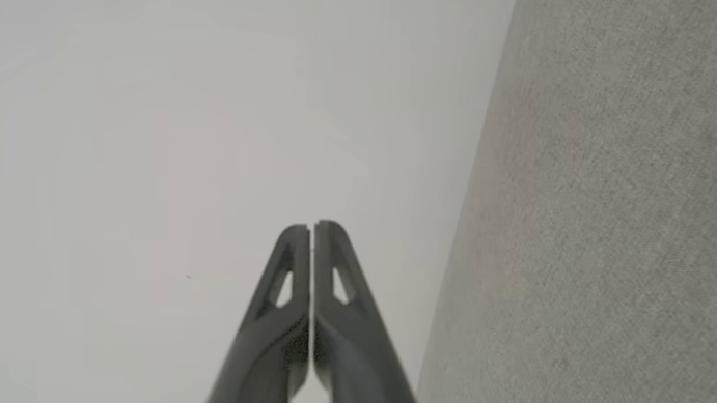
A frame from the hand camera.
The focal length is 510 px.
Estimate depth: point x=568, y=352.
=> 27.6 cm
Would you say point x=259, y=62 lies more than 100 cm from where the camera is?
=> no
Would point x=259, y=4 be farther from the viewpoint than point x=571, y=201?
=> yes
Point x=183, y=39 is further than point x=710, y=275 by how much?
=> 32.4 cm
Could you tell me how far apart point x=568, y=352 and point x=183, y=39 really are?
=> 44.4 cm
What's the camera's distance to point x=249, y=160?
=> 58.6 cm
